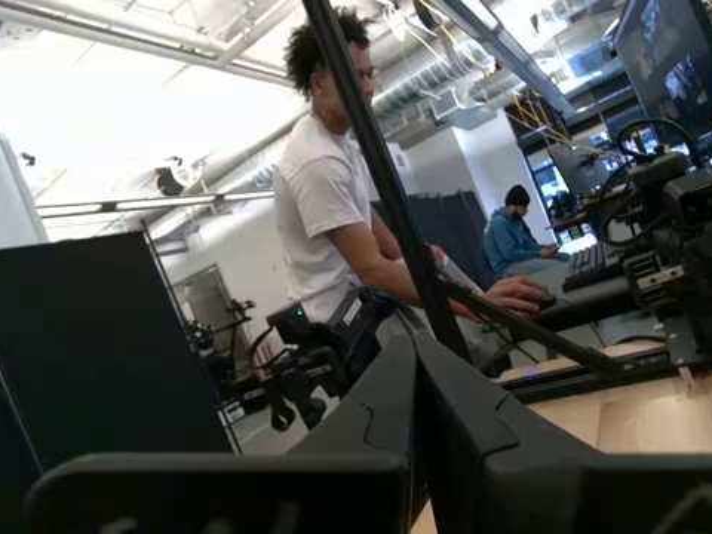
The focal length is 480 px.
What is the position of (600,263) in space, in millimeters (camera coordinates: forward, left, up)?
(1080, -559, 8)

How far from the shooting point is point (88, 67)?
3.331 metres

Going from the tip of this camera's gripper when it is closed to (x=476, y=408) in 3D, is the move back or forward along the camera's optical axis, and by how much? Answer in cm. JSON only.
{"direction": "back", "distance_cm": 3.9}

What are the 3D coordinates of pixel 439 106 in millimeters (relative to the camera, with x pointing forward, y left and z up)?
(5487, -963, 1837)

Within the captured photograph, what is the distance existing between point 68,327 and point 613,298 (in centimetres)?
214.8

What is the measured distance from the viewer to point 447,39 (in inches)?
172.19

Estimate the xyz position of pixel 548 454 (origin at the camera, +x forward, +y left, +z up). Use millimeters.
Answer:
(56, -23, -23)

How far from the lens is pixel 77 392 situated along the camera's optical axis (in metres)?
2.061

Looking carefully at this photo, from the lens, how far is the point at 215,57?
344.4 centimetres

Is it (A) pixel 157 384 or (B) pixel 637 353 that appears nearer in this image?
(B) pixel 637 353

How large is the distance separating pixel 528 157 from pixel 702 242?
5.233 m

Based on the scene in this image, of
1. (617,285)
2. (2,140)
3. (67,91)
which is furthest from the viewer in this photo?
(67,91)

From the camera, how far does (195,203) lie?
5400 millimetres

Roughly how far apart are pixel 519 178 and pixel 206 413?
4.262 metres

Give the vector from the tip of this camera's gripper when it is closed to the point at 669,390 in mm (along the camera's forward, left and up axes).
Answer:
(497, -394, -141)

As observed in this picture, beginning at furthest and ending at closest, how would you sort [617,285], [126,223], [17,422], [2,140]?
[126,223] > [2,140] > [17,422] > [617,285]

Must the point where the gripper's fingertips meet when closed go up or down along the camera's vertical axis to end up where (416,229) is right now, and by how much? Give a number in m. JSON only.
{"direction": "up", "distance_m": 0.081}

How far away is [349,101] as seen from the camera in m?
0.782

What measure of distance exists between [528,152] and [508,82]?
812mm

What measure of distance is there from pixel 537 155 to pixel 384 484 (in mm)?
5768

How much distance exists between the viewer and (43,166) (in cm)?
416.4

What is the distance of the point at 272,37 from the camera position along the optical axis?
145.28 inches

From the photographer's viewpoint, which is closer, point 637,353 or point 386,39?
point 637,353

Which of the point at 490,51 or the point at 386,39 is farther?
the point at 386,39

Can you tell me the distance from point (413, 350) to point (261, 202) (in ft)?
18.900

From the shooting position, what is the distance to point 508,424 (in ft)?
0.210

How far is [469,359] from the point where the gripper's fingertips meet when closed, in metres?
0.706
